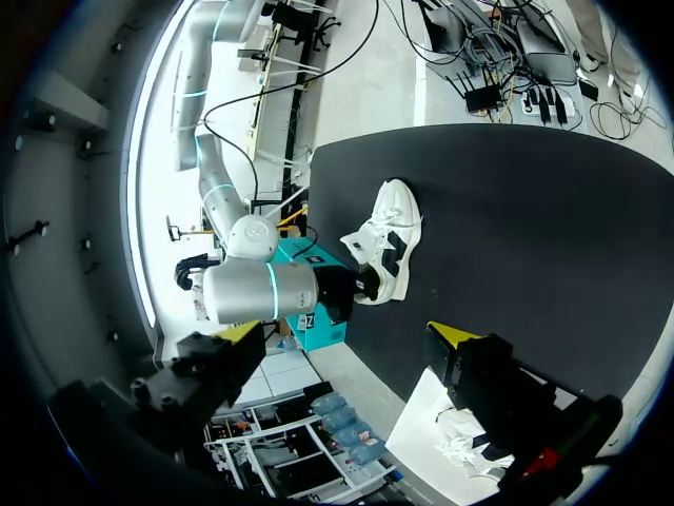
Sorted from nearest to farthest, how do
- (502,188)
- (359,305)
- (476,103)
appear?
(502,188) → (359,305) → (476,103)

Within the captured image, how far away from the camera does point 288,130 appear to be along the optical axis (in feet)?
10.021

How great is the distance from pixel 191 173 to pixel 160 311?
2312 millimetres

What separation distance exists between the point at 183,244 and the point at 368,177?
3.213 metres

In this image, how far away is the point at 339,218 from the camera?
2.449 feet

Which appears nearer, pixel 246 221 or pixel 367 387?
pixel 246 221

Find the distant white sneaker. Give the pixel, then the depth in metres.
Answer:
[390, 242], 0.464 metres

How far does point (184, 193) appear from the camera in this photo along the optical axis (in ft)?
8.284

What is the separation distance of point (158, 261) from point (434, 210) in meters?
3.672

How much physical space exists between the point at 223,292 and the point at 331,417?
2587 millimetres

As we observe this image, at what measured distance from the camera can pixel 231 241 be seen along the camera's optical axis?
356mm

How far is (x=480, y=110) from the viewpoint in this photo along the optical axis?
0.772 meters

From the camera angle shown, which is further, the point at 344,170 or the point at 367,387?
the point at 367,387

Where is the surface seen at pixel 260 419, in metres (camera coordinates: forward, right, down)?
(2.100, -1.053, 2.220)

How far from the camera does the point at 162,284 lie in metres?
2.635

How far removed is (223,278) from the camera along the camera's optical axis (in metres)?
0.299

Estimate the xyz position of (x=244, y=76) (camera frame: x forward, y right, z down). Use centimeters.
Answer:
(234.7, -145.5, -257.3)

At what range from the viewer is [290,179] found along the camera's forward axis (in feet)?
10.996
